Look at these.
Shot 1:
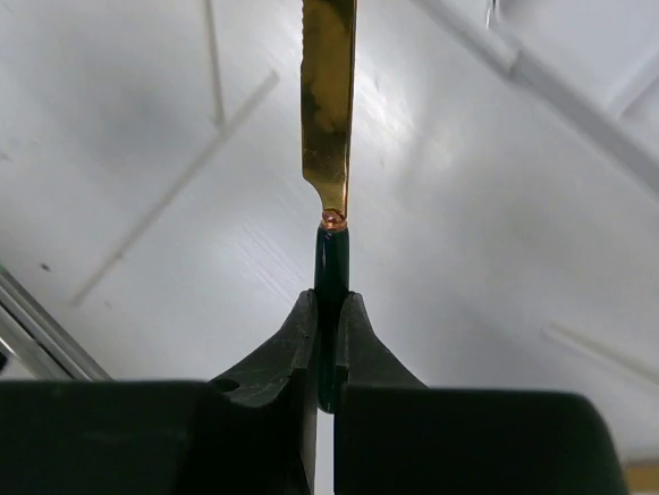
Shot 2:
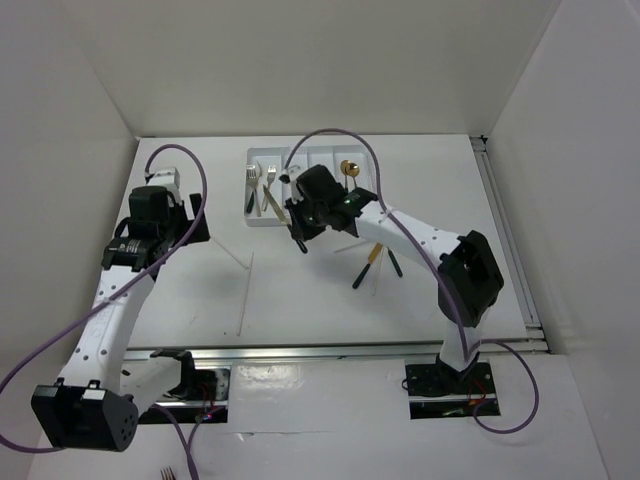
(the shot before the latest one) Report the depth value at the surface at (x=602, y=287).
Approx. 9.6 inches.

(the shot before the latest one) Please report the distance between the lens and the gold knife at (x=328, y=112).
Approx. 4.3 inches.

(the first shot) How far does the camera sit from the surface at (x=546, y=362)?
Approx. 10.2 inches.

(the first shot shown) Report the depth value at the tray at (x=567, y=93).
Approx. 8.9 inches.

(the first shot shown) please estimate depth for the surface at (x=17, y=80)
Approx. 12.7 inches.

